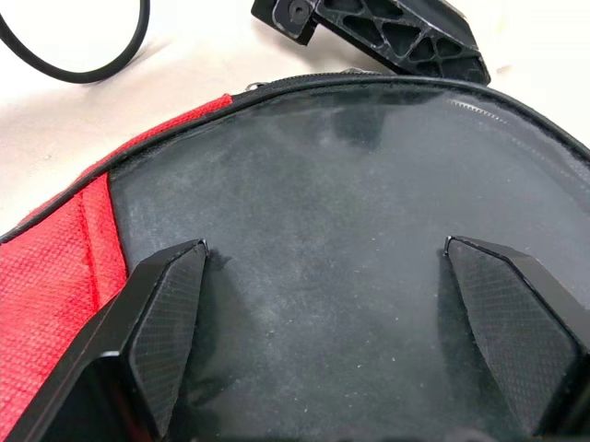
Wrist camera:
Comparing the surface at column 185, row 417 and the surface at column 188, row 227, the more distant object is the surface at column 188, row 227.
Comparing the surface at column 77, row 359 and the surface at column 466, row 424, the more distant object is the surface at column 466, row 424.
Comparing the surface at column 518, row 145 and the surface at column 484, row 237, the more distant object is the surface at column 518, row 145.
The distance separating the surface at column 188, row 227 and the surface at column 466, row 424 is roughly 8.9 cm.
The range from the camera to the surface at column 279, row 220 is 11.1 cm.
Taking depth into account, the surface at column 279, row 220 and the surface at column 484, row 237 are 6.4 cm apart.
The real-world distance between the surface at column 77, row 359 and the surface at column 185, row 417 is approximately 3.7 cm.
